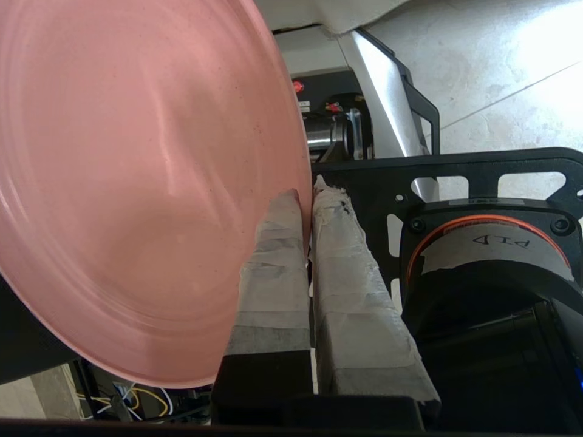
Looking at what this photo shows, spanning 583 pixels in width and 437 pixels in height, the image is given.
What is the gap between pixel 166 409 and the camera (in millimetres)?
464

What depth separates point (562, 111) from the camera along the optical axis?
861 mm

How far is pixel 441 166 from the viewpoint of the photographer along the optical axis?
264mm

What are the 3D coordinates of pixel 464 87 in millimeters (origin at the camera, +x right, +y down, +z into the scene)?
(397, -303, 913)

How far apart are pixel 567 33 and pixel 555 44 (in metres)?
0.03

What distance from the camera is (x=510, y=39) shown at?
2.781 ft

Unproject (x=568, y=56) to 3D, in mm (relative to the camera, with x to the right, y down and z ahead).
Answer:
(571, -335, 824)

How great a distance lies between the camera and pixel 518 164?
0.844 feet

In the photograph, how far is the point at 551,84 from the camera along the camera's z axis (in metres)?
0.85

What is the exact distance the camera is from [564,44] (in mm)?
819

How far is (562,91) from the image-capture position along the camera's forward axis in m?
0.85

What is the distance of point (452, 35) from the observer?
34.76 inches

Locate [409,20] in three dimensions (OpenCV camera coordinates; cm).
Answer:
(27.0, -45.4, 90.1)

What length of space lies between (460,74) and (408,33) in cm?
15.2
